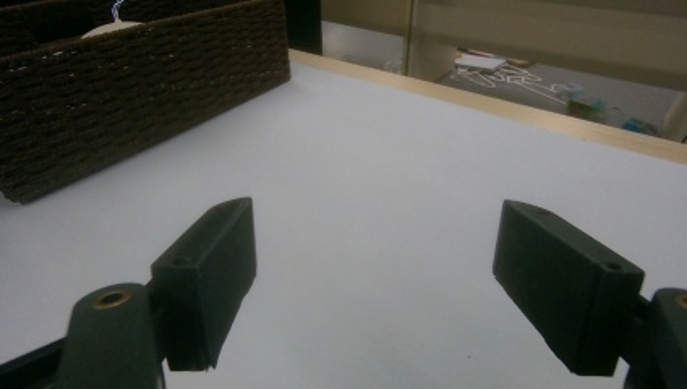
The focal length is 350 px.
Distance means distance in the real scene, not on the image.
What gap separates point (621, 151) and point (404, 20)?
5.191ft

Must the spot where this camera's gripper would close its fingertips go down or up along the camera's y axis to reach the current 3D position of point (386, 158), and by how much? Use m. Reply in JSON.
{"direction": "up", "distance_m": 0.046}

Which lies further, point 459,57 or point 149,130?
point 459,57

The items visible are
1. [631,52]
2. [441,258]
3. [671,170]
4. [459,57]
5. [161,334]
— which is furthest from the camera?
[459,57]

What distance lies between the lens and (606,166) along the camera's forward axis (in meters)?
0.358

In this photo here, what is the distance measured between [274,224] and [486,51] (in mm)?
1644

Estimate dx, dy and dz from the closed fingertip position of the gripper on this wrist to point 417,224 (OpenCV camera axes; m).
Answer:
(0.054, 0.019, 0.188)

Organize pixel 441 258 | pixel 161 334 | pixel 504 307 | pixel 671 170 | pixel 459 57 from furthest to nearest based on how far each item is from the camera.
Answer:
pixel 459 57 → pixel 671 170 → pixel 441 258 → pixel 504 307 → pixel 161 334

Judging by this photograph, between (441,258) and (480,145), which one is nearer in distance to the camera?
(441,258)

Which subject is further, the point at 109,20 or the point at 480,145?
the point at 109,20

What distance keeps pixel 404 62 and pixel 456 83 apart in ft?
1.458

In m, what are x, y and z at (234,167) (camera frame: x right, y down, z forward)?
(-0.114, -0.028, 0.371)

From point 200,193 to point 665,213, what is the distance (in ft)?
1.373

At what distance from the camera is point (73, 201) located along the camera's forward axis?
33.5cm

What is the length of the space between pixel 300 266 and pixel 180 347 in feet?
0.662

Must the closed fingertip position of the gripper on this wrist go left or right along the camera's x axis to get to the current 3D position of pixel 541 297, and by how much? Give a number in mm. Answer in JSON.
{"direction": "right", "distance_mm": 38}

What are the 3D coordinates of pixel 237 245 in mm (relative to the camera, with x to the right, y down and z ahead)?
(-26, 12, 85)

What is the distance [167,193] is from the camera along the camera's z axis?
0.341 metres

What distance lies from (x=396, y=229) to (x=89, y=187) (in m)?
0.305

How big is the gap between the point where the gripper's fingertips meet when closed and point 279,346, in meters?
0.149

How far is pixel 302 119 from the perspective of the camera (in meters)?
0.450

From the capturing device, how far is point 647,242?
0.278 m

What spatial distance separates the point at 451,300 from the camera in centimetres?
24.3

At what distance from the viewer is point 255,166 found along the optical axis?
372 millimetres

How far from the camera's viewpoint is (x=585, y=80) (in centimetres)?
205.4

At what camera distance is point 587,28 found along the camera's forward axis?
133.1cm

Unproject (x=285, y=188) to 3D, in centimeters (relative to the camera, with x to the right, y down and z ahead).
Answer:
(-5.5, -0.5, 34.2)
